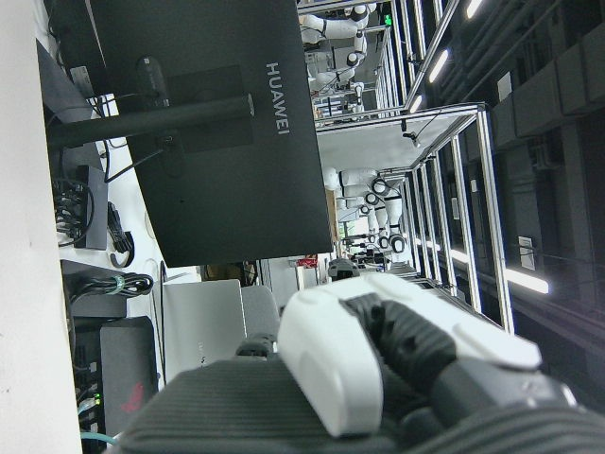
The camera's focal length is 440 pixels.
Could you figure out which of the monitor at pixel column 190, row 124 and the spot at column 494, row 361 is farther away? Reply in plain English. The monitor at pixel column 190, row 124, by depth.
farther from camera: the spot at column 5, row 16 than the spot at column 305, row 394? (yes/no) Yes.
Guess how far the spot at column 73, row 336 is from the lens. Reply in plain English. 58.2cm from the camera.
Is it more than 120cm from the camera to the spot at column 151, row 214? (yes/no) No.
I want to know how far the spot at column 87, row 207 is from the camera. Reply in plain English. It's about 70.3cm away.
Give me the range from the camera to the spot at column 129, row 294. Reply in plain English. I'd estimate 73.0cm.
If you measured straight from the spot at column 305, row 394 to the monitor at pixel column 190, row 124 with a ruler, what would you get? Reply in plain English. They're about 59.3cm apart.
